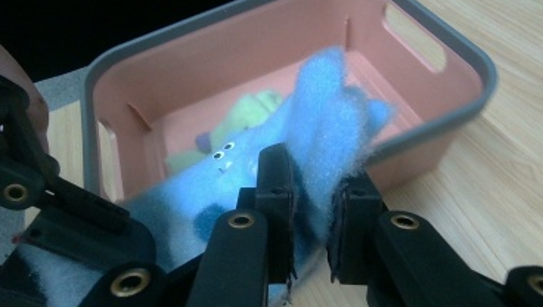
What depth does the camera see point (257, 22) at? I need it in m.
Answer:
It's about 0.30 m away.
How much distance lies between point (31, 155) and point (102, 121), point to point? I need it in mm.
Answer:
About 188 mm.
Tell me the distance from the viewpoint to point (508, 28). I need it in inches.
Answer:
I'd say 13 in.
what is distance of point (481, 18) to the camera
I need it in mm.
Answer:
About 350 mm from the camera.
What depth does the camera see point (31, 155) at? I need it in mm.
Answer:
Around 90 mm.
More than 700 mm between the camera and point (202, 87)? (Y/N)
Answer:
N.
